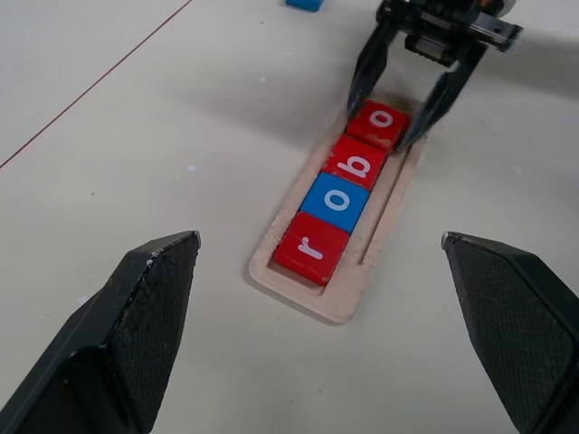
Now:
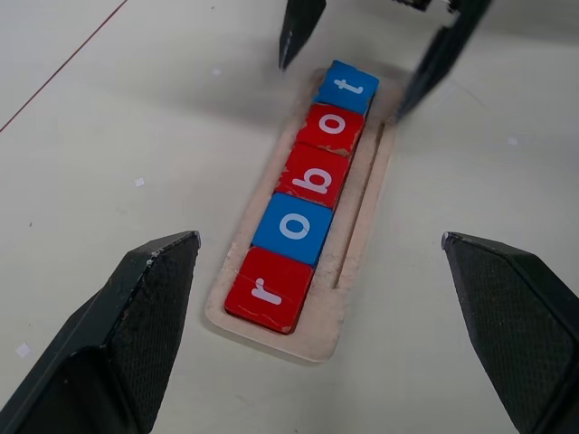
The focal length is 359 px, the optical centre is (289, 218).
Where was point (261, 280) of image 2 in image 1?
[306, 238]
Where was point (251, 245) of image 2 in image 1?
[299, 210]
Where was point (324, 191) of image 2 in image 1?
[363, 175]
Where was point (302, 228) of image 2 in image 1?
[343, 202]
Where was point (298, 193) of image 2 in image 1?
[341, 175]
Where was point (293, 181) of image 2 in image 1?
[338, 164]
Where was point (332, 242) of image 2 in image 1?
[367, 217]
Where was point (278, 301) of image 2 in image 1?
[319, 256]
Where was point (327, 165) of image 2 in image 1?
[367, 155]
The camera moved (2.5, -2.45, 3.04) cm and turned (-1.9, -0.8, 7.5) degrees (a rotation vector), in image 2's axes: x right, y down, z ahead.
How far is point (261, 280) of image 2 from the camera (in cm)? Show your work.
In image 1: (306, 238)
Lens distortion: small
Corrected for the turn = (306, 238) rotated by (1.9, 0.8, -7.5) degrees = (313, 223)
Parallax in y = 223 - 280 = -57 px
Pixels from centre = 223 - 218 = 5 px
Depth = (focal length * move down - pixels from centre * move ahead) / parallax = (359 * (-2.45) - 5 * 3.04) / (-57) = (-879.55 - 15.2) / (-57) = -894.75 / (-57) = 15.7 cm
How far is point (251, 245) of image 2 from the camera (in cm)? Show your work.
In image 1: (299, 210)
Lens distortion: small
Corrected for the turn = (299, 210) rotated by (1.9, 0.8, -7.5) degrees = (302, 197)
Parallax in x = 302 - 251 = 51 px
Pixels from centre = 302 - 289 = 13 px
Depth = (focal length * move right - pixels from centre * move ahead) / parallax = (359 * 2.5 - 13 * 3.04) / 51 = (897.5 - 39.52) / 51 = 857.98 / 51 = 16.8 cm
